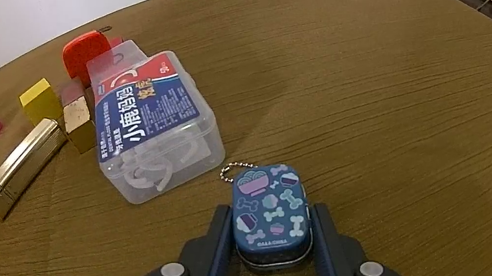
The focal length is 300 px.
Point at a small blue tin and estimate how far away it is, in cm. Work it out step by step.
Location: (270, 211)
Opposite edges: (233, 220), (308, 212)
Span in pixels = sqrt((308 - 233)^2 + (220 - 212)^2) = 75 px
True span: about 2.8 cm
Depth = focal length * true span / span in pixels = 300 * 2.8 / 75 = 11.2 cm
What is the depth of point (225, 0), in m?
0.356
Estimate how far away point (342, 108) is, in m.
0.188
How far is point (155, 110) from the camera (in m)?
0.150
